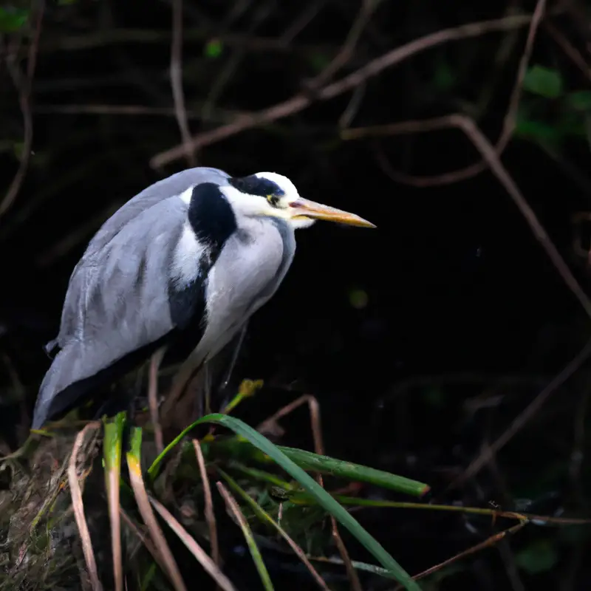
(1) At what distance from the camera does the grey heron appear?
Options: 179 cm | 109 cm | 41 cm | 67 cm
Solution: 179 cm
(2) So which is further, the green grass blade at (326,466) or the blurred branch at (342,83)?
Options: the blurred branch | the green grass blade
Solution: the blurred branch
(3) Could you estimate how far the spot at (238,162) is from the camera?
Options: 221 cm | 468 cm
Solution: 221 cm
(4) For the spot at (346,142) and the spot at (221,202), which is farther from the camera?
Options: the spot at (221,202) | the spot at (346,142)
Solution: the spot at (346,142)
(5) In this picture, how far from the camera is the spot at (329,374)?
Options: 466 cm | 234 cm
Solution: 234 cm
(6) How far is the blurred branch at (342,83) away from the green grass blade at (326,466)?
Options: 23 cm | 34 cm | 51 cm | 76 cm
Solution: 76 cm
